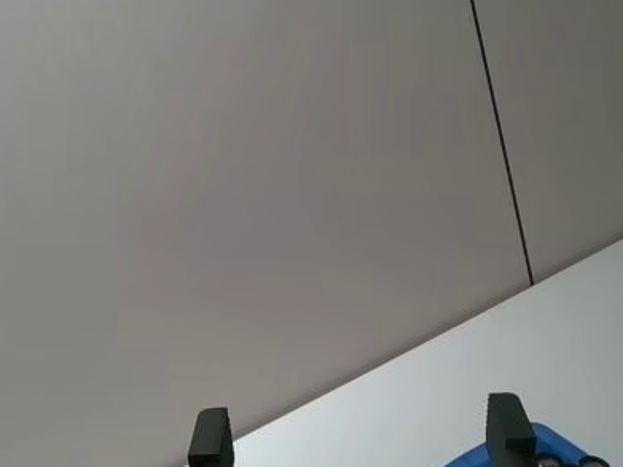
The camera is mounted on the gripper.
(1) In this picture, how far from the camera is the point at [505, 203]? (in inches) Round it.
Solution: 26 inches
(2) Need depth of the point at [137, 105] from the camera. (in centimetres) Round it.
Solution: 51 centimetres
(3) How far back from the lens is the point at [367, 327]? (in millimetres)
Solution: 633 millimetres
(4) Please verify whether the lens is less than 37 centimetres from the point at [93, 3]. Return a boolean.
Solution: false
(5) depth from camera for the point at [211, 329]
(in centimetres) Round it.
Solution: 57 centimetres
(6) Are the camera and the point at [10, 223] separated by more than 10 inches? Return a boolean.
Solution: true
